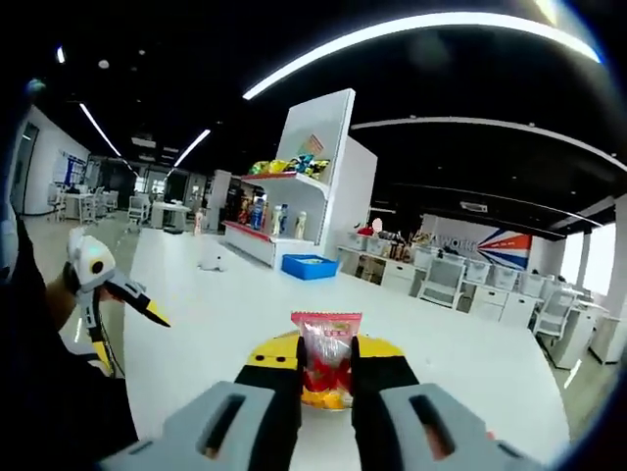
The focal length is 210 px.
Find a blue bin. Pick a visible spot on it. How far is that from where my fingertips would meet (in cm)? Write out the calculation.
Where the fingertips would meet: pixel (339, 320), depth: about 12.8 cm
Blue bin: pixel (295, 265), depth: about 104.5 cm
Forward = object depth - fingertip depth = 104.5 - 12.8 = 91.7 cm
Right of the fingertips: about -15.2 cm
Down from the fingertips: about 9.3 cm
Total distance = sqrt(forward^2 + right^2 + down^2) = sqrt(91.7^2 + (-15.2)^2 + 9.3^2) = 93.4 cm
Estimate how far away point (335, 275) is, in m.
1.203
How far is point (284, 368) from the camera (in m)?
0.069
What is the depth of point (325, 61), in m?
1.796
